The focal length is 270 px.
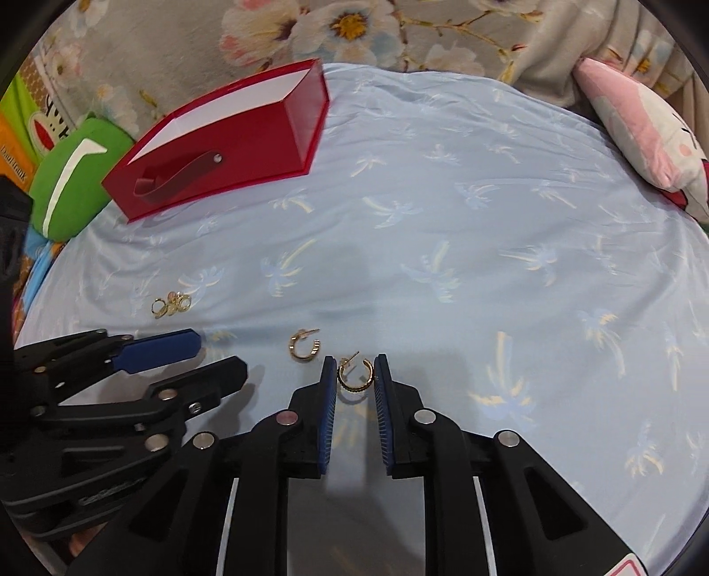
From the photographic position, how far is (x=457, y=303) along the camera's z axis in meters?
0.160

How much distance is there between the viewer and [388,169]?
263 millimetres

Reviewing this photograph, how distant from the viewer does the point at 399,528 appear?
3.67 inches

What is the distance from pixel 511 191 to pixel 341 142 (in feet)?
0.716

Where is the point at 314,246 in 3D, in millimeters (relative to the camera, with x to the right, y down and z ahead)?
(-32, -40, 207)

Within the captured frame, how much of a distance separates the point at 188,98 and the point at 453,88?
56.3cm

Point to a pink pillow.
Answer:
(643, 132)

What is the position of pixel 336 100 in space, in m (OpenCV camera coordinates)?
(-0.034, -0.342, 0.385)

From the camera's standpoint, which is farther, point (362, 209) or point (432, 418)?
point (362, 209)

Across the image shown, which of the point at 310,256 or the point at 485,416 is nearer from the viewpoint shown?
the point at 485,416

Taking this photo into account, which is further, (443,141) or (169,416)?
(443,141)

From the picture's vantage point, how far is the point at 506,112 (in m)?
0.342

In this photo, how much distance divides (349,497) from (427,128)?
1.336 ft

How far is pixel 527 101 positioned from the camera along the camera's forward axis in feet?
1.113

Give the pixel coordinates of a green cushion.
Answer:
(75, 182)

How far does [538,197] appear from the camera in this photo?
0.215 m

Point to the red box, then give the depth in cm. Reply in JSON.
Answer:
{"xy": [222, 150], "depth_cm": 24.6}

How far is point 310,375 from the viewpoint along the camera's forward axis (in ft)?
0.481

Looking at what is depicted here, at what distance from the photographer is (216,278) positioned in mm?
203

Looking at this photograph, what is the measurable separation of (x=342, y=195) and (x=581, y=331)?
0.227 m
